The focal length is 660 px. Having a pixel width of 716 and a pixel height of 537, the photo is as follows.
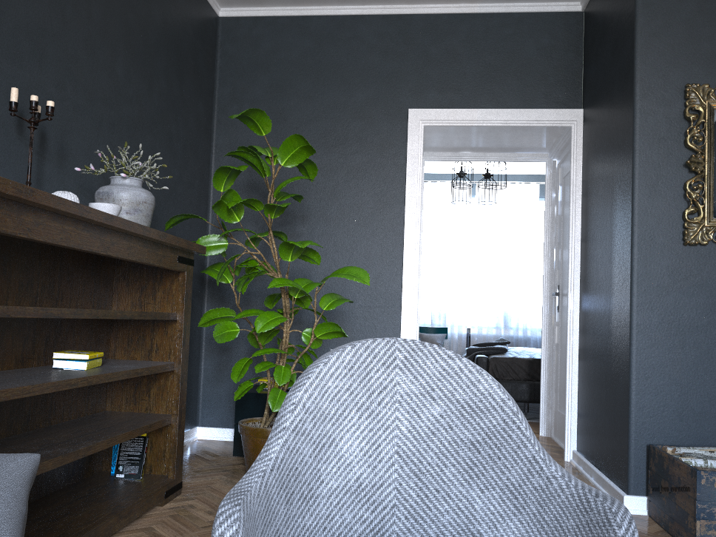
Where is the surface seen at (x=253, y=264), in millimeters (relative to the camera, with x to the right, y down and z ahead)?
(-549, -21, 3438)

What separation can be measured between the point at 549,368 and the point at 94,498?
11.7 ft

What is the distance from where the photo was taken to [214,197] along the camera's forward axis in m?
4.57

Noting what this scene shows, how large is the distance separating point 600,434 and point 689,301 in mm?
922

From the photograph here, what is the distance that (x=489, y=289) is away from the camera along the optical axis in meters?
8.76

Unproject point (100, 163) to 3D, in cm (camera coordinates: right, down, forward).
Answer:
(-120, -49, 308)

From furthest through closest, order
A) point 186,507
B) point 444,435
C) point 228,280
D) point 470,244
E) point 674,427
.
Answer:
point 470,244 → point 228,280 → point 674,427 → point 186,507 → point 444,435

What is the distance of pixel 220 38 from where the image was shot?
466cm

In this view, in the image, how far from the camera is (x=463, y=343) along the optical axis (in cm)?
877

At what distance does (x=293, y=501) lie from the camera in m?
1.11

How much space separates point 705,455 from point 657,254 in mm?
935

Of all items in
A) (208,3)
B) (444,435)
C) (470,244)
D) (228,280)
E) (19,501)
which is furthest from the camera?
(470,244)

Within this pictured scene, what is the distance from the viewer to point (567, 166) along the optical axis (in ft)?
15.9

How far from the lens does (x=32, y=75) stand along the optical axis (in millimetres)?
2549

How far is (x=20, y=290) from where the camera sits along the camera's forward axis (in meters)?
2.42

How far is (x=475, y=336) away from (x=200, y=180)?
532 centimetres

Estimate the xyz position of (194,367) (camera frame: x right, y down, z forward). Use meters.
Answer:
(-1.09, 0.66, 4.36)

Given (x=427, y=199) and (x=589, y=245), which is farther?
(x=427, y=199)

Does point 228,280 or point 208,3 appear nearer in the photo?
point 228,280

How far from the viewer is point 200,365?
448 cm

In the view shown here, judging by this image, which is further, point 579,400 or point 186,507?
point 579,400

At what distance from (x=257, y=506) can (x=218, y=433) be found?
3.56 metres

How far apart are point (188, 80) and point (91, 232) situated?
2.22 meters
